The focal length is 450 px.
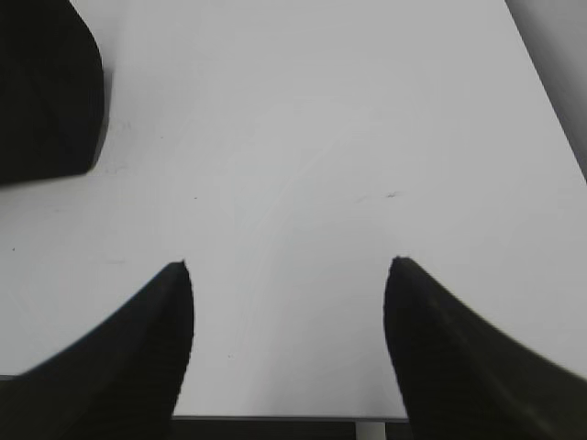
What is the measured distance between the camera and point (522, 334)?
1.073 feet

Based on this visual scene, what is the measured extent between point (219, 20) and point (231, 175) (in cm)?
22.5

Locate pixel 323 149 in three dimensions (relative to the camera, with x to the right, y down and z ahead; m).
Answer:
(0.026, -0.050, 0.421)

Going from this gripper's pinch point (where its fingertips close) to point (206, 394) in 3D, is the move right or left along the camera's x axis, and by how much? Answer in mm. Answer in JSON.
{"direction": "left", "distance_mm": 59}

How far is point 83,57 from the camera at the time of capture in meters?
0.409

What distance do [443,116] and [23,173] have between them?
0.388m

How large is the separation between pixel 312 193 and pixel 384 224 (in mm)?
68

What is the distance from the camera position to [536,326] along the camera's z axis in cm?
33.0

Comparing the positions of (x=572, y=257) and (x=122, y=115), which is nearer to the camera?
(x=572, y=257)

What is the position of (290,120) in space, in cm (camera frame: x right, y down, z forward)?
(-0.5, -8.1, 44.2)

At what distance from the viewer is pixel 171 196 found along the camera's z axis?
0.396m

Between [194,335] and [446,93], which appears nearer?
[194,335]

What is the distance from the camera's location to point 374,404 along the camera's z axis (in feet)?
0.996

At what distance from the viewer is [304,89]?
1.524 ft

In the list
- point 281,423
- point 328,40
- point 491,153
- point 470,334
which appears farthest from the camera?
point 328,40

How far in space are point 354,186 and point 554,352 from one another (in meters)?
0.194

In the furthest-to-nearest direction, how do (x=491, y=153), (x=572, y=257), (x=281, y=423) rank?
(x=491, y=153) > (x=572, y=257) > (x=281, y=423)

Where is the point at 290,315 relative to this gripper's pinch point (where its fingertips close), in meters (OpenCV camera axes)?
(-0.003, 0.059, 0.216)

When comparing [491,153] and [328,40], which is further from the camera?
[328,40]

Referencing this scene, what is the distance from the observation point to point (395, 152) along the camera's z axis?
0.418 metres

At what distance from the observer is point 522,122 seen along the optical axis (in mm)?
435

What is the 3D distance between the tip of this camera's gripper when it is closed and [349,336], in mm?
222

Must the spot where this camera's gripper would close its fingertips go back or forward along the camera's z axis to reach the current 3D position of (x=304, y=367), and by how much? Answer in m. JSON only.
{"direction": "forward", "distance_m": 0.196}

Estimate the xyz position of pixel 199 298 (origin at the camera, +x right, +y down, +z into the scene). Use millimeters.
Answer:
(-74, 73, 345)

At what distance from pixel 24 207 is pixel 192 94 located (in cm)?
18.6

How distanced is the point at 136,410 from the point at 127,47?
0.499 meters

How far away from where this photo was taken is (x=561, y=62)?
1.617ft
